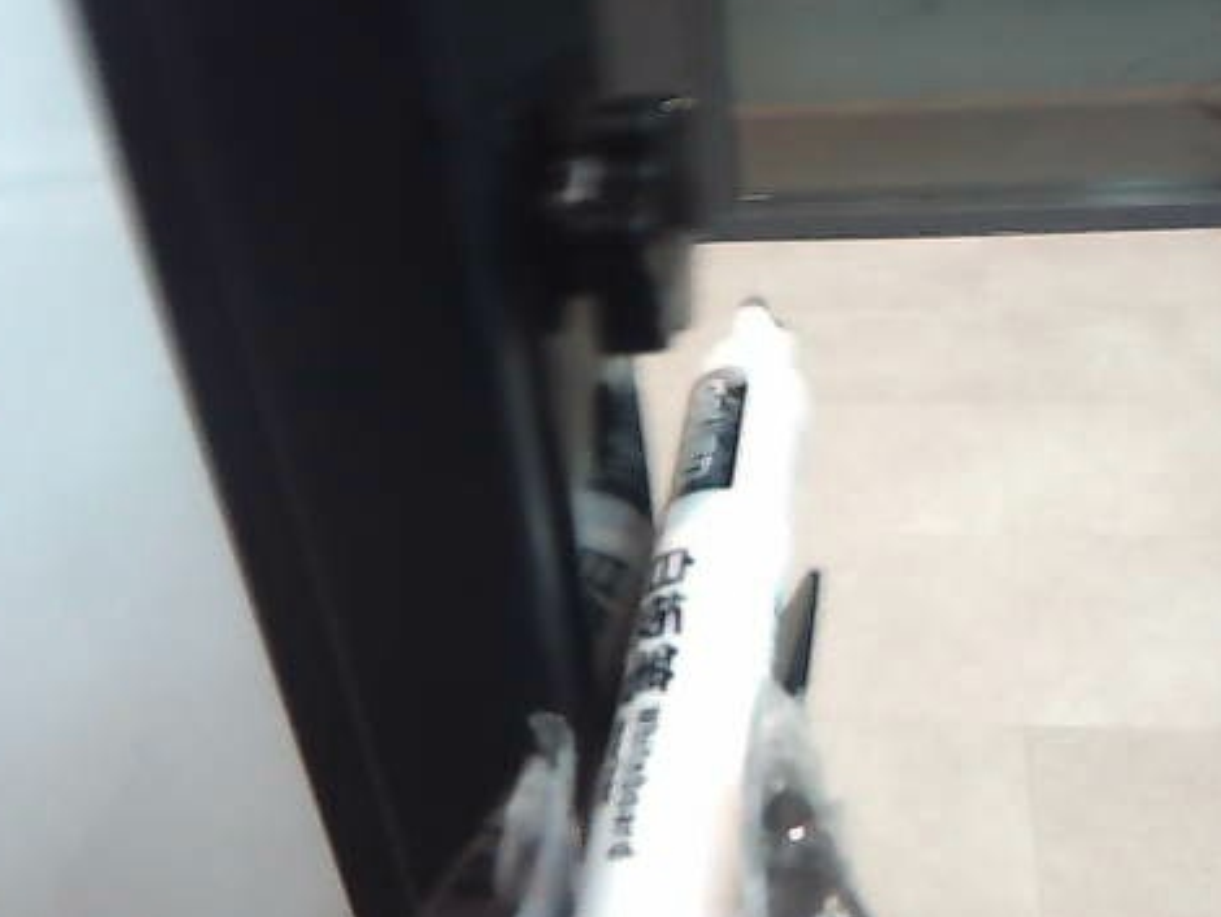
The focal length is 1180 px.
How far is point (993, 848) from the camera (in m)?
1.070
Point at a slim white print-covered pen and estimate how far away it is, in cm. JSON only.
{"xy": [663, 845], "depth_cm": 9.3}
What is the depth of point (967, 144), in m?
2.161
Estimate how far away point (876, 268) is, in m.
2.145
